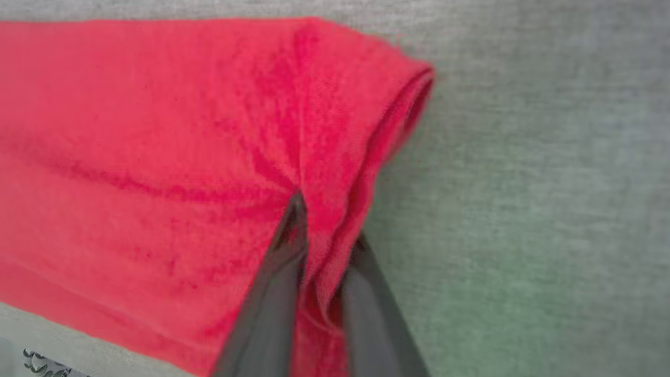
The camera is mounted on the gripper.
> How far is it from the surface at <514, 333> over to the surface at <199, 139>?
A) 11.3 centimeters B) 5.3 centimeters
A
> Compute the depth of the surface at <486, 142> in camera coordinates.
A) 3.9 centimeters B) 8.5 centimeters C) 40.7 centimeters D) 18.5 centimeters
B
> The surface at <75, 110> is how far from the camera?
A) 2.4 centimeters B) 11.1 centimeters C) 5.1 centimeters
B
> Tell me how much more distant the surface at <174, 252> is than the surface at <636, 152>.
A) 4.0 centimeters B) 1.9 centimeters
A
